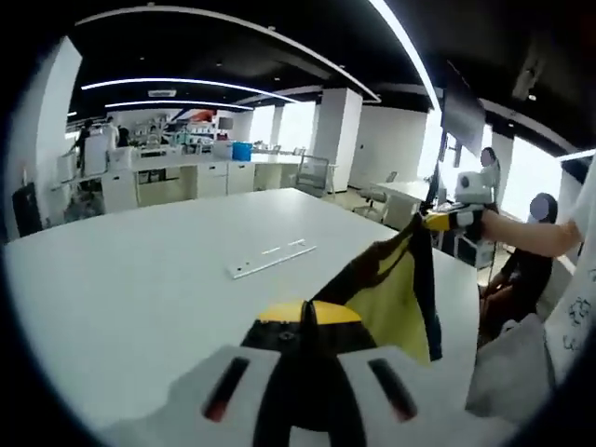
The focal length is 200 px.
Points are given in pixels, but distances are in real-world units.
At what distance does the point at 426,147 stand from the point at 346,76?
2.579m

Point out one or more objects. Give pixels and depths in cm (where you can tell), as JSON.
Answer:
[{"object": "dark monitor", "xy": [461, 116], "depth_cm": 61.3}, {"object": "white table", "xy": [140, 279]}]

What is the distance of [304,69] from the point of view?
3.324 metres

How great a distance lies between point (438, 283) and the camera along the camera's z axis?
49.4cm

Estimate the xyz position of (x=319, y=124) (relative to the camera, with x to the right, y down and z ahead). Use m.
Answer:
(0.330, -2.318, 4.479)

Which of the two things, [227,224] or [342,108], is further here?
[342,108]

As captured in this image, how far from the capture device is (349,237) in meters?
0.729

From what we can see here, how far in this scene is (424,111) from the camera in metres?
3.809

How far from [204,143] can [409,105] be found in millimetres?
5785

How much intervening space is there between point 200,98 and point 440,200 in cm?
720.3

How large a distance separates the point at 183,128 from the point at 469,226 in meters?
6.580

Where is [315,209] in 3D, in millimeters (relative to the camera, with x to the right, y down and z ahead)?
(42, -38, 956)

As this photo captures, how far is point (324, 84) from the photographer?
420.8cm

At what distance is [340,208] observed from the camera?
104.3 centimetres

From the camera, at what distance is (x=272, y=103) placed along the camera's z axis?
5889 mm

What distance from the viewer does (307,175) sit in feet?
10.076

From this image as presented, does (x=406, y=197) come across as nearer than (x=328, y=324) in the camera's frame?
No

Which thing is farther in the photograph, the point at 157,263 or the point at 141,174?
the point at 141,174
